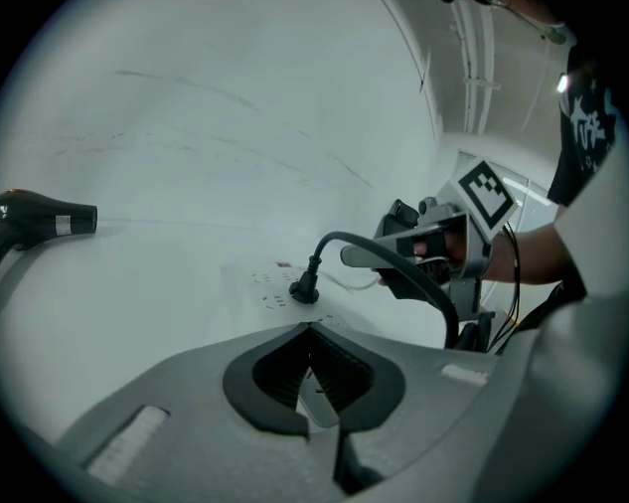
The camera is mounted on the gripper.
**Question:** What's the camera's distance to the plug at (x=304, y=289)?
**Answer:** It's 6.6 inches away.

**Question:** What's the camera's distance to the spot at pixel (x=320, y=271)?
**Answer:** It's 12.4 inches away.

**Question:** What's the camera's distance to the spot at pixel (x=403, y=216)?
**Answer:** It's 42.2 inches away.

